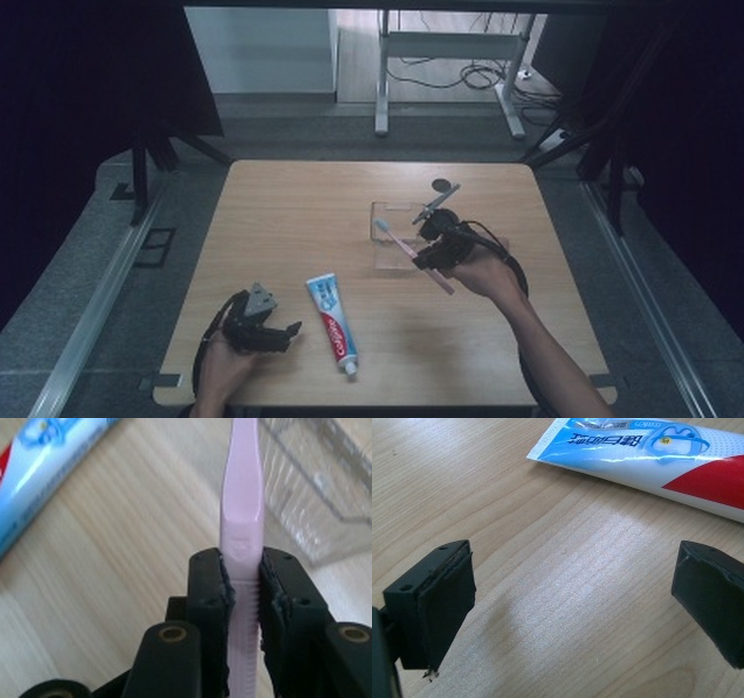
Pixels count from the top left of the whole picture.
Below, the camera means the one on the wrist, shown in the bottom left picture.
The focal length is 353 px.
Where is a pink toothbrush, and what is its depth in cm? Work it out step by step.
Location: (243, 485)
Endpoints: (222, 556), (261, 557)
Size in the image = √((261 − 222)² + (557 − 556)²) = 39 px
Physical size ≈ 1.0 cm
Distance from the camera = focal length × physical size / size in the image = 353 × 1.0 / 39 = 9.1 cm
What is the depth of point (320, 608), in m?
0.07
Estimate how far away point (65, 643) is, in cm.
23.5
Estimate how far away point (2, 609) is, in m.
0.24
